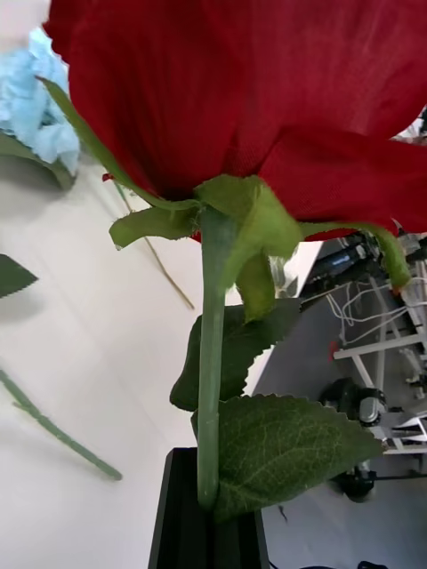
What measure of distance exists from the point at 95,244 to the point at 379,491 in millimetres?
2977

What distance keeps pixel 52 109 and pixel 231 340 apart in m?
0.262

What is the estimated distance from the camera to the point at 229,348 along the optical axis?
0.354 feet

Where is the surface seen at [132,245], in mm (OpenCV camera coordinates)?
(-88, -43, 387)

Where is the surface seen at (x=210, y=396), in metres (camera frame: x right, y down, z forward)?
(0.000, 0.027, 0.085)

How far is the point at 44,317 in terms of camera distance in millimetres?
283

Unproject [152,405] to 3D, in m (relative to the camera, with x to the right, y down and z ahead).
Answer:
(-0.057, 0.118, 0.339)

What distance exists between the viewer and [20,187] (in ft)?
0.996

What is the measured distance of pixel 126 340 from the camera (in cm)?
34.0

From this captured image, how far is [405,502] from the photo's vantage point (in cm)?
281.4

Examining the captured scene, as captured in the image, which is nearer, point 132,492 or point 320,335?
point 132,492

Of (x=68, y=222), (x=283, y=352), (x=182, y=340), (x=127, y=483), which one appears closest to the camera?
(x=127, y=483)

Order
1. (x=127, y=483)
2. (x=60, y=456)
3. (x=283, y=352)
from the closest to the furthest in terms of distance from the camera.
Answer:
(x=60, y=456) < (x=127, y=483) < (x=283, y=352)

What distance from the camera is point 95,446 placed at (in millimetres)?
282

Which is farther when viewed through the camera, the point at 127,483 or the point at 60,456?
the point at 127,483

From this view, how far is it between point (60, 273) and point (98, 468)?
166mm

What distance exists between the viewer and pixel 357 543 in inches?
80.71

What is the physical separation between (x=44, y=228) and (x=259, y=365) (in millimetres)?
343

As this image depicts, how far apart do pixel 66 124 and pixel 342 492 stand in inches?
97.87

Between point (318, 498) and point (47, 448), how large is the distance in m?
2.072

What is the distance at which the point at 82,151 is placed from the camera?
14.71 inches

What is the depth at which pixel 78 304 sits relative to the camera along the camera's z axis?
0.311 meters
